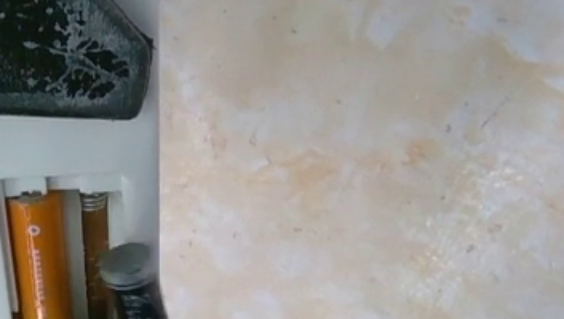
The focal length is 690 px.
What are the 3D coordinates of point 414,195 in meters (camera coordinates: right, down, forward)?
(0.057, 0.017, 0.322)

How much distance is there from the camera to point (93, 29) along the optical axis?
3.96 inches

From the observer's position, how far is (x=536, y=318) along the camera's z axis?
0.329 m

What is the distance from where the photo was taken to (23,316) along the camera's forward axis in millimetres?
129

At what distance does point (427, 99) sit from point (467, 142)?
0.084 feet

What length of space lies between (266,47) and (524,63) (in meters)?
0.106

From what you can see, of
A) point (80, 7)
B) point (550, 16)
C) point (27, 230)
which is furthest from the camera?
point (550, 16)

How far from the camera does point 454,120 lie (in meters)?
0.315

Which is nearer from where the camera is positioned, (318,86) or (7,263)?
(7,263)

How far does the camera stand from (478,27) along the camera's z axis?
1.012 feet

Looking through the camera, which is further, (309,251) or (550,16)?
(309,251)

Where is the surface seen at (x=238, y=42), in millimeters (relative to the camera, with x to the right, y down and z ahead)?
(-20, -51, 312)

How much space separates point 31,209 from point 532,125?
0.809 ft

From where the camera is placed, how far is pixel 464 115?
12.39 inches

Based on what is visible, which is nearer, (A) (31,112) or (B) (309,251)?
(A) (31,112)

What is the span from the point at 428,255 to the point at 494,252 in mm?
28

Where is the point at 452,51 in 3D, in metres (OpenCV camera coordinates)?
(0.069, -0.044, 0.310)

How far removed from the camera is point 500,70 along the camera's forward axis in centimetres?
31.1

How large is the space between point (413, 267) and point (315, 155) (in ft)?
0.225

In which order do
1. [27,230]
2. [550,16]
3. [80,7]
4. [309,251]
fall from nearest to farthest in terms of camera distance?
[80,7] < [27,230] < [550,16] < [309,251]

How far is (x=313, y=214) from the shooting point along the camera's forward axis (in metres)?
0.325

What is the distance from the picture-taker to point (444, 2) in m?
0.307
